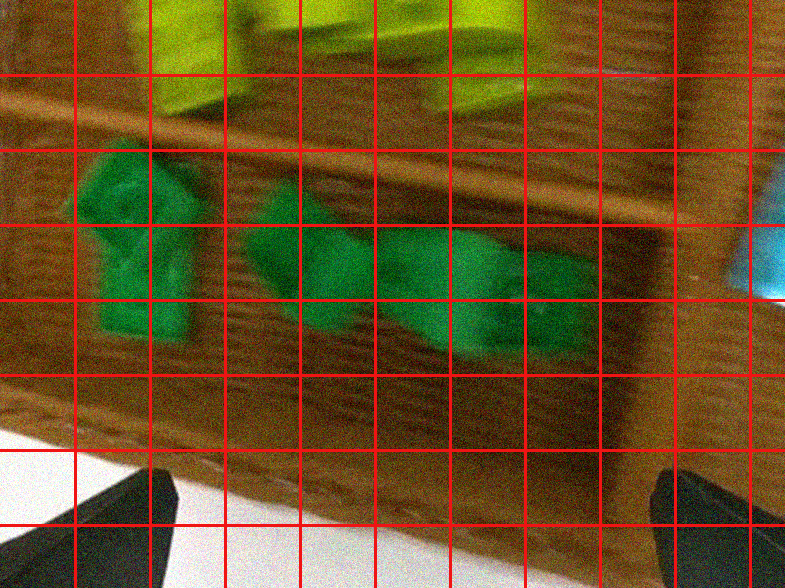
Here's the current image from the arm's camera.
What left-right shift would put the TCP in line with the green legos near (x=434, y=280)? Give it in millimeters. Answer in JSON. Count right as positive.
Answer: {"right_mm": 6}
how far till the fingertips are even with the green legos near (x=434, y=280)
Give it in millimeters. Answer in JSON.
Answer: {"value_mm": 92}
